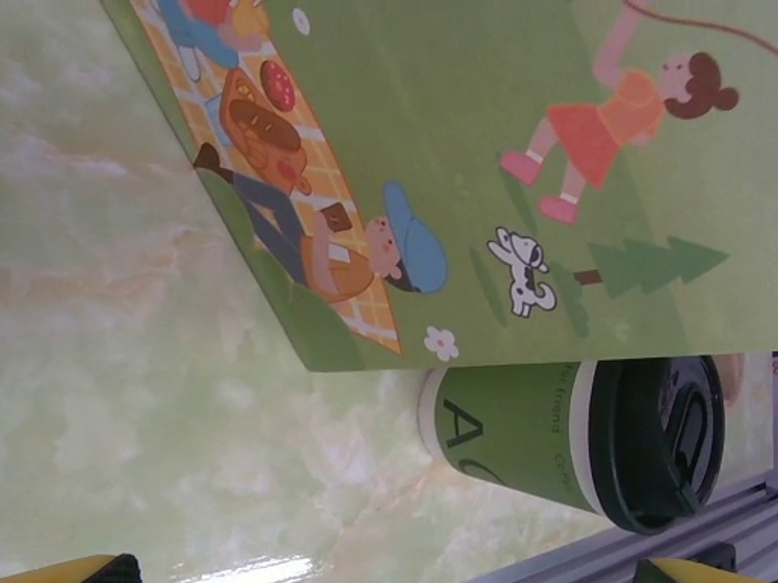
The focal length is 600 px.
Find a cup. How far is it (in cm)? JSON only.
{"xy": [616, 439], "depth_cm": 21.4}
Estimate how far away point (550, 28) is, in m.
0.113
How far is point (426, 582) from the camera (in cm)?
31.1
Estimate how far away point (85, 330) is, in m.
0.205
